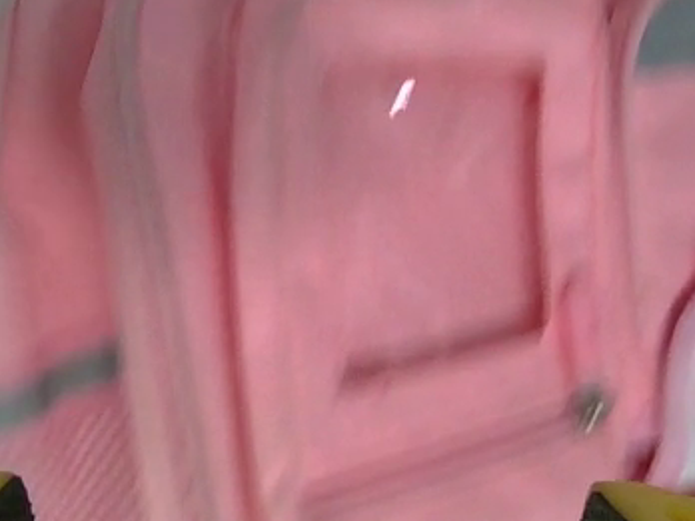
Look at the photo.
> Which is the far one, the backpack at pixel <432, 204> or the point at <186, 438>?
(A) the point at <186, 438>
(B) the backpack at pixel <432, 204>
B
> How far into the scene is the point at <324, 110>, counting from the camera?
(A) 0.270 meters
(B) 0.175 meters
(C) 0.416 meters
B
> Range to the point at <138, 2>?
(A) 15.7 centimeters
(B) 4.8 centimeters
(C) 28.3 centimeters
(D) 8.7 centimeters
A
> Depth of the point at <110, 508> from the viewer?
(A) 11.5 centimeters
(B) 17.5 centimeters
B
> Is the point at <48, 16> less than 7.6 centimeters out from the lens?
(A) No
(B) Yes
A
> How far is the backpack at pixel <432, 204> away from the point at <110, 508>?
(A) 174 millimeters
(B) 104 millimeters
B
